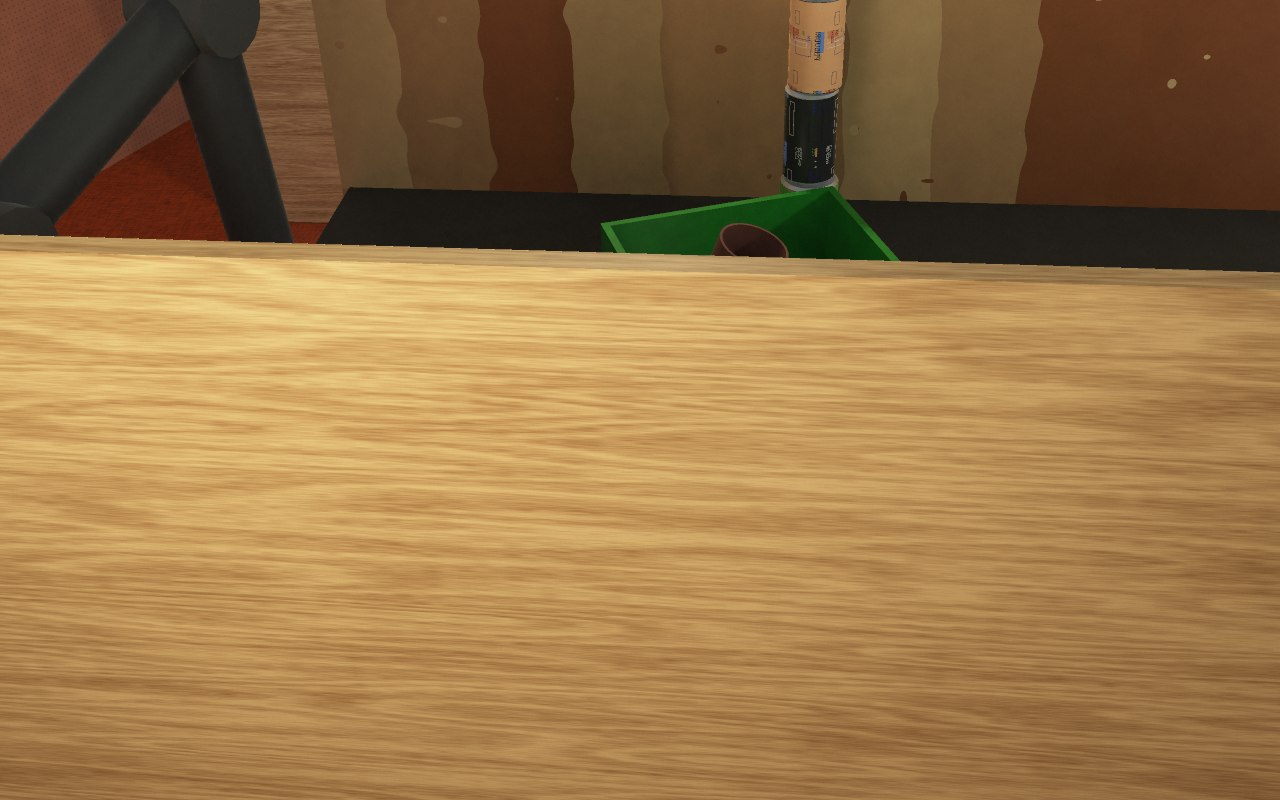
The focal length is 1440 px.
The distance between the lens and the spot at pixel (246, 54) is 334 centimetres.
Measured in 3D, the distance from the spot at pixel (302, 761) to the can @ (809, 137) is 101 centimetres.
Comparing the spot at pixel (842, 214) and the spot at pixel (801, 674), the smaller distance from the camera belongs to the spot at pixel (801, 674).
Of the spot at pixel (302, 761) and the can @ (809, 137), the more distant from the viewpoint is the can @ (809, 137).
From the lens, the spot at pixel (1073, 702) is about 101 centimetres away.
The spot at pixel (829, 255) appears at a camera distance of 183 centimetres.
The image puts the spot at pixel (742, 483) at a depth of 93 centimetres.
